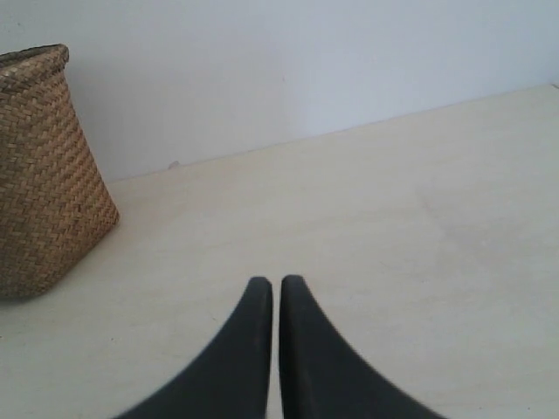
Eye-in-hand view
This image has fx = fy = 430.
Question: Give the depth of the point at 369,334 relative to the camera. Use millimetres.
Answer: ~339 mm

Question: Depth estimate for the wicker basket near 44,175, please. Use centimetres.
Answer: ~47.2 cm

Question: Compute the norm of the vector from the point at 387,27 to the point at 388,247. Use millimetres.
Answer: ~355 mm

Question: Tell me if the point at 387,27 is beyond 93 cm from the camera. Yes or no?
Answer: no

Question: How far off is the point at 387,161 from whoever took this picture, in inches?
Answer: ~22.7 in

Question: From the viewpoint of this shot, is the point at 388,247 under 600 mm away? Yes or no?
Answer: yes

